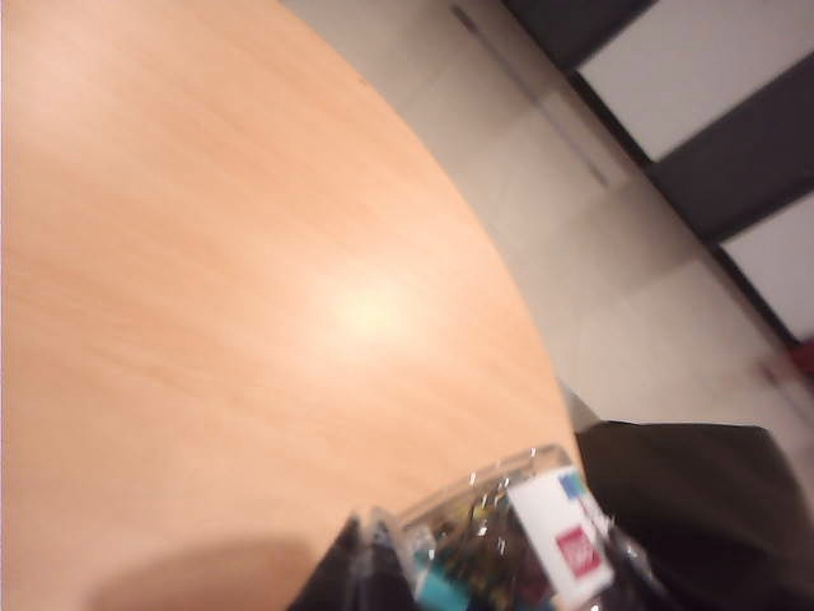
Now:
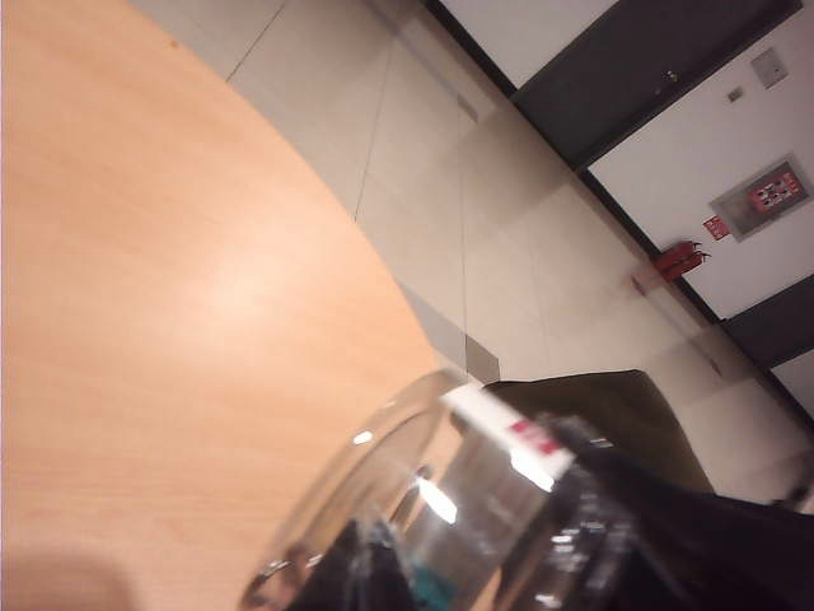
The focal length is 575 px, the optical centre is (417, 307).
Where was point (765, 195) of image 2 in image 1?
out of view
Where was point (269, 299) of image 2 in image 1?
[418, 290]
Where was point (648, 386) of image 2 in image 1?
[771, 448]
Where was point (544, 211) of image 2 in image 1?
[671, 285]
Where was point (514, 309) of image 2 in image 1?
[629, 379]
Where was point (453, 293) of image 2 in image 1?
[566, 352]
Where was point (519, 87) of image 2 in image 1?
[655, 160]
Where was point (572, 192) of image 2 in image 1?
[703, 269]
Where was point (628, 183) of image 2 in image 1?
[768, 267]
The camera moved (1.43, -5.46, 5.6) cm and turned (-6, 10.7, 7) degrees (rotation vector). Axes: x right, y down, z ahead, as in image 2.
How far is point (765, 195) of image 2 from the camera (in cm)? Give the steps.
In image 1: out of view, so can't triangulate
Depth ≈ 405.7 cm
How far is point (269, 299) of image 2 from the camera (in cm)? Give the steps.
In image 1: (418, 290)
Lens distortion: small
Corrected for the turn = (418, 290) rotated by (6, -10.7, -7) degrees = (303, 235)
Parallax in y = 235 − 299 = -64 px
Pixels from centre = 235 − 307 = -72 px
Depth = (focal length × move down − pixels from centre × move ahead) / parallax = (575 × (-5.46) − (-72) × 5.6) / (-64) = (-3139.5 − (-403.2)) / (-64) = -2736.3 / (-64) = 42.8 cm
